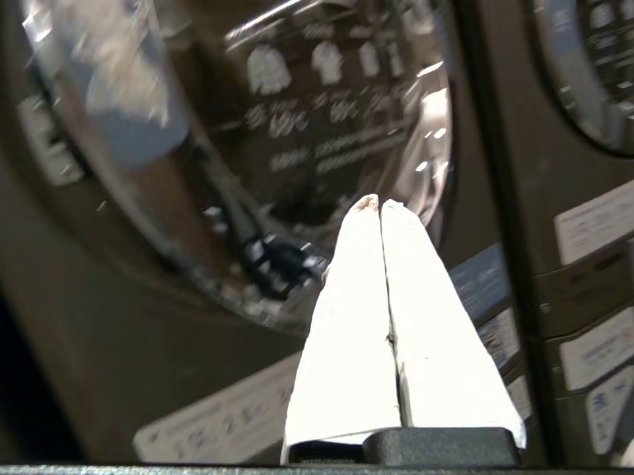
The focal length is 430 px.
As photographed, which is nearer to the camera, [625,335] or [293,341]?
[293,341]

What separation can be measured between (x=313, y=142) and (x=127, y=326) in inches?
11.57

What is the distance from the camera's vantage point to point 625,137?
28.19 inches

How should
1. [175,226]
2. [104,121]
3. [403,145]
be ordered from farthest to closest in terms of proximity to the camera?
[403,145], [175,226], [104,121]

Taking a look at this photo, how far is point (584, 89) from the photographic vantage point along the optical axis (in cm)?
67.2

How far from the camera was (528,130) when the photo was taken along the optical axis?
25.96 inches

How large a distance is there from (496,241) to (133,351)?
52.1 centimetres

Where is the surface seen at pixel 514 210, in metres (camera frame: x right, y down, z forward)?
(0.315, -0.044, 0.675)

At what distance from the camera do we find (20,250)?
0.430 metres

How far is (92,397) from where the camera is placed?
1.504ft

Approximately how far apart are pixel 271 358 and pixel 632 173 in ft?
2.273

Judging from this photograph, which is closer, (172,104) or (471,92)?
(172,104)

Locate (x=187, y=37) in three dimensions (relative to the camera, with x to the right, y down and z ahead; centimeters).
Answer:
(-13.4, -21.0, 46.5)

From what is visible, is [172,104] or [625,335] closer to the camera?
[172,104]

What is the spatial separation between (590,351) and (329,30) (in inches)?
27.70

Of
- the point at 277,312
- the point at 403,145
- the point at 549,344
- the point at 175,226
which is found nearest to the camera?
the point at 175,226

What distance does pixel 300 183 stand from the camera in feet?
1.755

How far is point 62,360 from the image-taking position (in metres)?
0.448

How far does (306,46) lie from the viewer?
0.521 meters

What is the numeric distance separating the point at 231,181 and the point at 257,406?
0.865 feet

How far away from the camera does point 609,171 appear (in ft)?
2.337

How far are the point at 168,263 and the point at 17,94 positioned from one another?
208 millimetres

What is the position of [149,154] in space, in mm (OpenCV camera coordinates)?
(-168, -84, 448)
